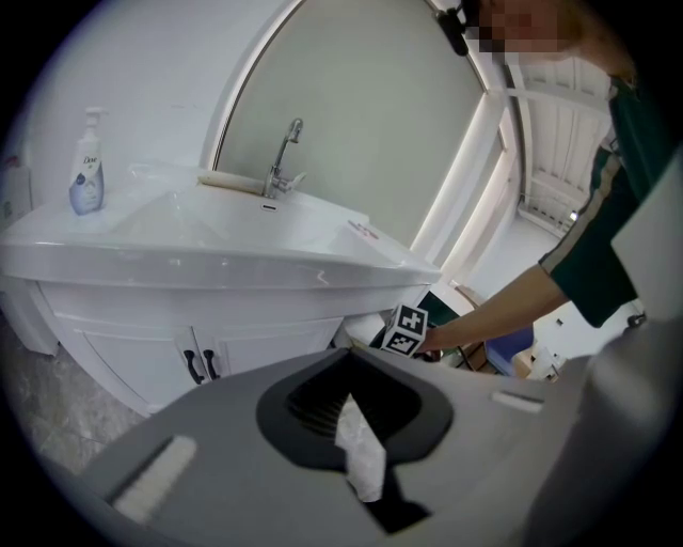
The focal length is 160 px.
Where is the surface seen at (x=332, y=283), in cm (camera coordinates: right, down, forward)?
(-1.6, 1.7, 24.1)

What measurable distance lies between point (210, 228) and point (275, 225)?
7.94 inches

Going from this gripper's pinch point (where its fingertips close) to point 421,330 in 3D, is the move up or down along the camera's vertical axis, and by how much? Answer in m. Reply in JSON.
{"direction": "down", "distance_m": 0.053}

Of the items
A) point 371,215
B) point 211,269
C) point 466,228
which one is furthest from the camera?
point 466,228

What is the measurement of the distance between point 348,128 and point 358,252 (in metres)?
0.634

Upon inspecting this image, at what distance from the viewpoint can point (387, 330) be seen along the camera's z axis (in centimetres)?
30.0

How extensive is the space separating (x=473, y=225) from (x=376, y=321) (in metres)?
2.303

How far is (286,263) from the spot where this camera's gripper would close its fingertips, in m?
0.120

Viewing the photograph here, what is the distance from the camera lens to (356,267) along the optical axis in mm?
249

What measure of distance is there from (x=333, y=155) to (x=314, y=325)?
77.3cm

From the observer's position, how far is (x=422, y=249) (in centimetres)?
141.5

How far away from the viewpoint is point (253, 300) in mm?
205

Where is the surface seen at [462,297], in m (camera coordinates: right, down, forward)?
(1.279, 0.269, 1.476)

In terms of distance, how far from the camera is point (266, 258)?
0.162m

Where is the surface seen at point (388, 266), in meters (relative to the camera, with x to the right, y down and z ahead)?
(0.088, -0.011, 0.300)

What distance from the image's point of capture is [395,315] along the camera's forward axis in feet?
0.970

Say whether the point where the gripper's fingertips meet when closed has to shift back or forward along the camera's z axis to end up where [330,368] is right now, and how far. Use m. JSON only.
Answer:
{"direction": "back", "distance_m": 0.032}

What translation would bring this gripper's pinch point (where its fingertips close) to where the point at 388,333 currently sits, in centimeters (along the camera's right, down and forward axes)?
(7.9, 6.2, 17.4)

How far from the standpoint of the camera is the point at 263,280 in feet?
0.573

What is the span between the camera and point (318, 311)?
0.949 ft

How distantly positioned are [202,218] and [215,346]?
0.370m

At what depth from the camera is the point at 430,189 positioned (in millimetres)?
1146

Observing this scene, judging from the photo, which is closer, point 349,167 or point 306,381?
point 306,381

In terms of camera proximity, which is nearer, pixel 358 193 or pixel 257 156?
pixel 257 156

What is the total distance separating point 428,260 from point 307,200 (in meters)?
1.293

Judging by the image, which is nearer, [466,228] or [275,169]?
[275,169]

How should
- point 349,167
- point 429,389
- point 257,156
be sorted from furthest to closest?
point 349,167
point 257,156
point 429,389
